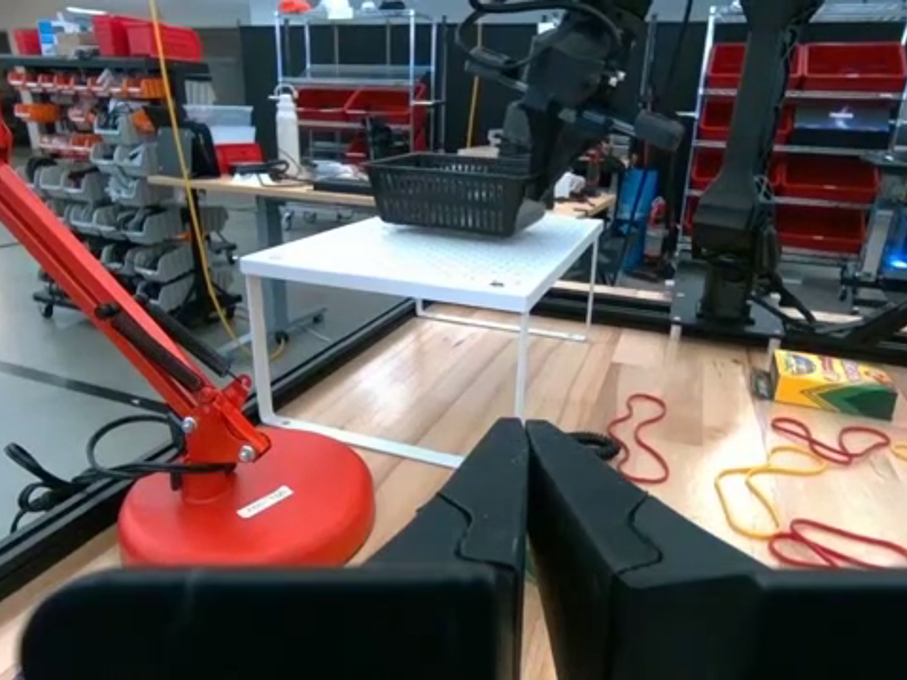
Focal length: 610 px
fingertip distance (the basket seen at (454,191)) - 405 millimeters
